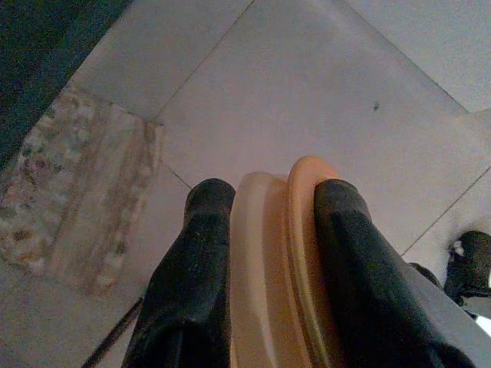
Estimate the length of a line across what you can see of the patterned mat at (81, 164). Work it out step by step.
True size ≈ 38.6 cm
Endpoints: (42, 274), (105, 101)
Apparent size = √((105 - 42)² + (274 - 101)²) = 184 px
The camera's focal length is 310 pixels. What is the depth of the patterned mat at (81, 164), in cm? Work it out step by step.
Distance from the camera = focal length × true size / apparent size = 310 × 38.6 / 184 = 65.0 cm
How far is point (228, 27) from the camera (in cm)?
61.9
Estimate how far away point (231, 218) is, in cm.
8.9
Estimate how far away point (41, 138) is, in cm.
62.2
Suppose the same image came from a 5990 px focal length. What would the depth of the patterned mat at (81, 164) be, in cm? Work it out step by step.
Distance from the camera = focal length × true size / apparent size = 5990 × 38.6 / 184 = 1256.6 cm
